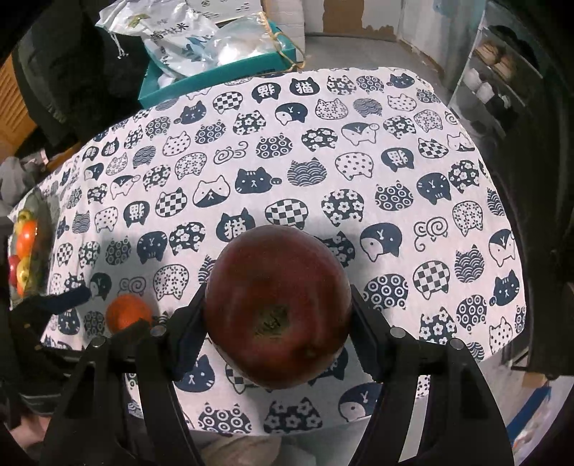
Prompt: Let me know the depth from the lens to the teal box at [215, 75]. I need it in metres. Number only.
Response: 0.347

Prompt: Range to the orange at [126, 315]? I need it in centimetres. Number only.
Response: 14.5

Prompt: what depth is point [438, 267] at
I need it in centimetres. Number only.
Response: 16.1

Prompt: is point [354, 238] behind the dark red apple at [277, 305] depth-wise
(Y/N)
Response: Y

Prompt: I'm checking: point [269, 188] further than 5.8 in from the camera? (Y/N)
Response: Y

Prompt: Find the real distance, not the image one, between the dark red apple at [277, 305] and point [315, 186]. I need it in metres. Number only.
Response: 0.164

